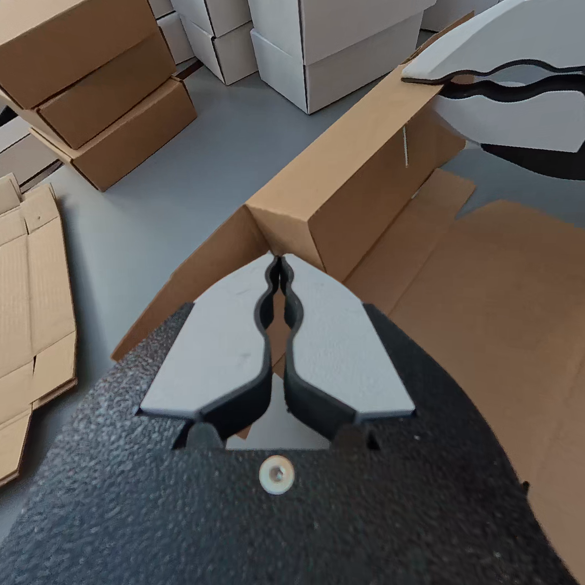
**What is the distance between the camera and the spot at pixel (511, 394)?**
About 18.2 cm

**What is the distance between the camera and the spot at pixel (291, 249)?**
About 14.6 cm

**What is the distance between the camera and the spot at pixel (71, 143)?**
About 26.4 cm

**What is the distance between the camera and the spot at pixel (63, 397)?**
About 20.9 cm

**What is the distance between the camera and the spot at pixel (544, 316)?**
About 19.8 cm

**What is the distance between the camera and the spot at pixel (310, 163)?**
About 13.9 cm

